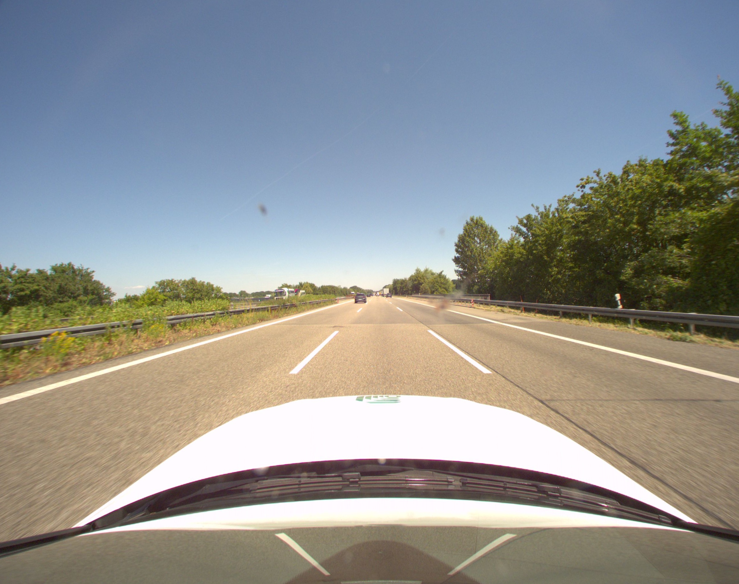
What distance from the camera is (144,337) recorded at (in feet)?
28.7

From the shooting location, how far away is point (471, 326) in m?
12.3

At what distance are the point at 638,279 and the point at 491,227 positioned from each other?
23.4 meters

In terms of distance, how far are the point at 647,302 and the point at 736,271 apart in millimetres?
4611

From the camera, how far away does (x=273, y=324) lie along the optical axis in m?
14.4

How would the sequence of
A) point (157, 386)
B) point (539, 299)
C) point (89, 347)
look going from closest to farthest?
point (157, 386) → point (89, 347) → point (539, 299)

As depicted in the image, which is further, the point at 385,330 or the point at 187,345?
the point at 385,330

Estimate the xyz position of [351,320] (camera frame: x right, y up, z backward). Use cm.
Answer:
(-131, -171, -1585)

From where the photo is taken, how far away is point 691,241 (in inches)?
383

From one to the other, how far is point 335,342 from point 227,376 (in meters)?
3.88

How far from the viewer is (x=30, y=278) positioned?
26516 mm

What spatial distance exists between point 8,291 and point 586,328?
4207 cm

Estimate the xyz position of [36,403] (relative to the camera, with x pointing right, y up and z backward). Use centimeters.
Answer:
(-494, -163, -404)

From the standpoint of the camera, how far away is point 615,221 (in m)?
13.2

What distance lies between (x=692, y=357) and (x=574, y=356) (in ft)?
7.92

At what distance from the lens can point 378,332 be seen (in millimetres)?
10655

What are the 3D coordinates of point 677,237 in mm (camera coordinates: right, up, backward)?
(14406, 2491, -13153)

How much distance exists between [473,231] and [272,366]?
114 feet

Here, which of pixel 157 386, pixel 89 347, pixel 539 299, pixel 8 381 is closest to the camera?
pixel 157 386

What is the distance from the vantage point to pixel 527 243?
22402 mm

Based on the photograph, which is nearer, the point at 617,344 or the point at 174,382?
the point at 174,382

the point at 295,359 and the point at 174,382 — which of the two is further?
the point at 295,359

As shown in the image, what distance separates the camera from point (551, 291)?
20.1 meters
